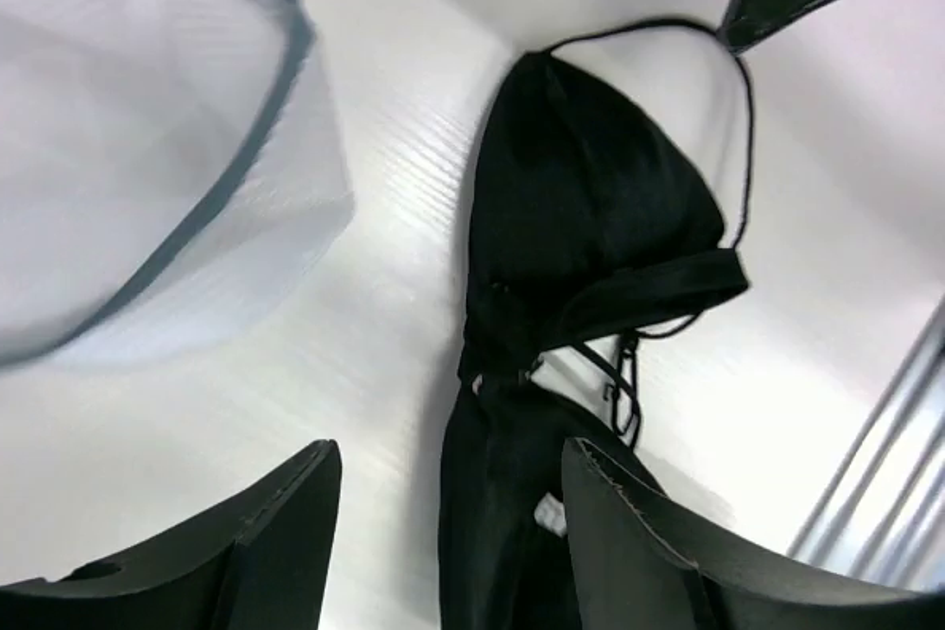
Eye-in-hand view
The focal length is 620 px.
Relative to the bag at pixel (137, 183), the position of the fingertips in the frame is lower.
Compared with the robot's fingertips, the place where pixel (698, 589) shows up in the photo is lower.
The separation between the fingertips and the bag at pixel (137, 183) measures 7 in.
